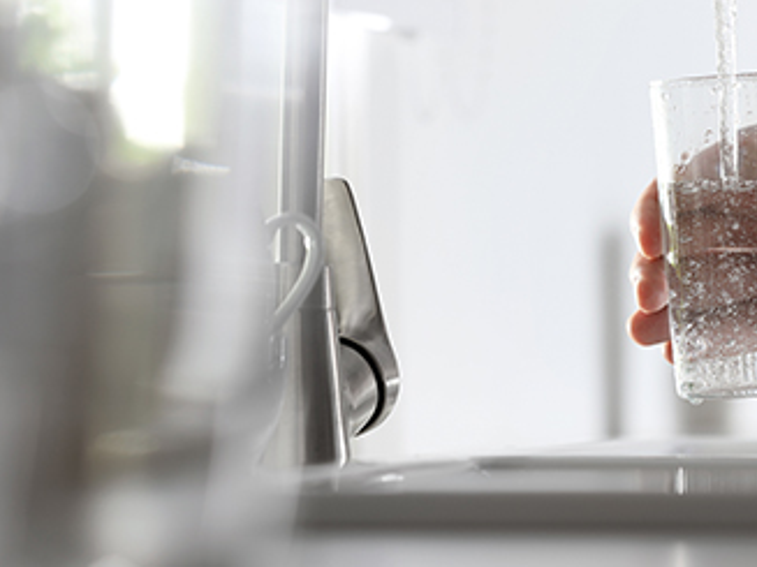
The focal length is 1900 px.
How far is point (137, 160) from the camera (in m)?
0.618
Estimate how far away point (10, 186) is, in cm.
59.4
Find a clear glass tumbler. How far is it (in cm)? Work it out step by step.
Location: (730, 234)
Endpoints: (718, 77), (741, 394)
Apparent size = √((741 - 718)² + (394 - 77)²) = 318 px
Physical size ≈ 14.1 cm
Distance from the camera = focal length × physical size / apparent size = 1900 × 14.1 / 318 = 84.2 cm
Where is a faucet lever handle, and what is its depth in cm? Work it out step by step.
Location: (357, 299)
Endpoints: (329, 179), (383, 420)
Apparent size = √((383 - 329)² + (420 - 179)²) = 247 px
Physical size ≈ 10.6 cm
Distance from the camera = focal length × physical size / apparent size = 1900 × 10.6 / 247 = 81.5 cm
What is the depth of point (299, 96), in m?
0.763
